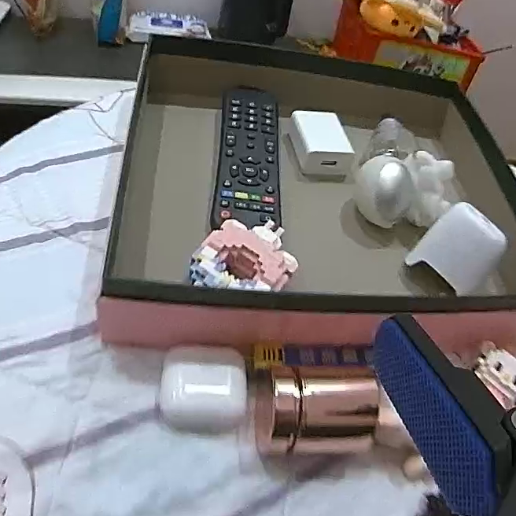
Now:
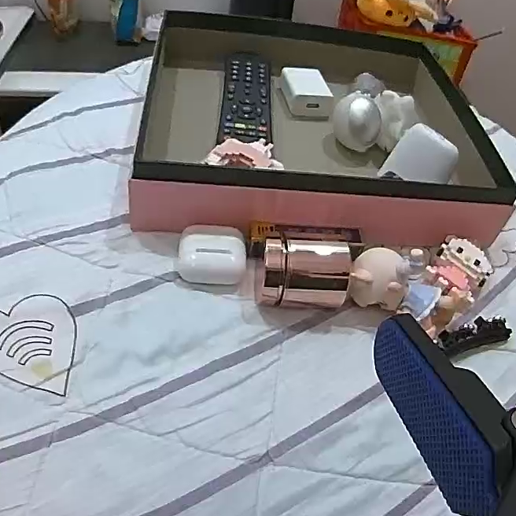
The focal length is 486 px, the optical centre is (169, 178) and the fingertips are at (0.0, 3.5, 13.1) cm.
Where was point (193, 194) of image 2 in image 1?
[181, 315]
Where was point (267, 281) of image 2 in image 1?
[276, 429]
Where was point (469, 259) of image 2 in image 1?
[508, 378]
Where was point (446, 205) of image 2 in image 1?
[488, 315]
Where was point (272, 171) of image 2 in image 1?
[283, 287]
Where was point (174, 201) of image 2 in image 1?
[156, 321]
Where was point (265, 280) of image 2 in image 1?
[273, 426]
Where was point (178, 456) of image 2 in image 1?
out of view
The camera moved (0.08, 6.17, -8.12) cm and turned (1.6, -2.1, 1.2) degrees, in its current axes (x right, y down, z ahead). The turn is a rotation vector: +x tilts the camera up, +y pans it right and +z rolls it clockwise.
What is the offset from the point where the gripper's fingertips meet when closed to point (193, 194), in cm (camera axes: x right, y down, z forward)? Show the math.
Match in image 1: (181, 315)
Lens distortion: small
Without the rotation = (181, 315) rotated by (-1.6, 2.1, -1.2) degrees = (202, 330)
Parallax in y = 330 - 194 = 136 px
Pixels from centre = 330 - 178 = 152 px
Depth = (focal length × move down - pixels from centre × move ahead) / parallax = (486 × 6.17 - 152 × (-8.12)) / 136 = (2998.62 - (-1234.24)) / 136 = 4232.86 / 136 = 31.1 cm
Right of the camera = (x - centre x) × depth / focal length = (193 - 169) × 31.1 / 486 = 1.5 cm
Down from the camera = (y - centre y) × depth / focal length = (194 - 178) × 31.1 / 486 = 1.0 cm
Offset = (right, down, depth) - fingertips = (1.5, 1.0, 31.1) - (0.0, 3.5, 13.1) = (1.5, -2.5, 18.0) cm
If I closed now, would that point be between the fingertips? no
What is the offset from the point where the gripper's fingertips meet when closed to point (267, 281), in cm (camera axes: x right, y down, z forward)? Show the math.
Match in image 1: (276, 429)
Lens distortion: too large to triangulate
Depth by eye ≈ 26.7 cm
Right of the camera ≈ 5.6 cm
Down from the camera ≈ 5.9 cm
Offset = (right, down, depth) - fingertips = (5.6, 5.9, 26.7) - (0.0, 3.5, 13.1) = (5.6, 2.4, 13.6) cm
If I closed now, would that point be between the fingertips? no
